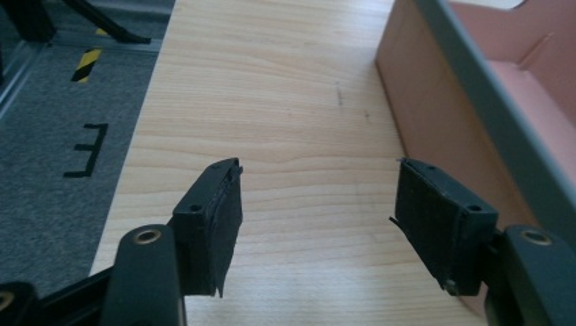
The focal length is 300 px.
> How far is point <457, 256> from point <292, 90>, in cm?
Somewhere around 19.4 centimetres.
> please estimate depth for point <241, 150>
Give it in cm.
It's roughly 20.0 centimetres from the lens.
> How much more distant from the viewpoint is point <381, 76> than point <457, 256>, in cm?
19.5 centimetres farther.
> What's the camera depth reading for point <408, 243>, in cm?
The depth is 17.7 centimetres.
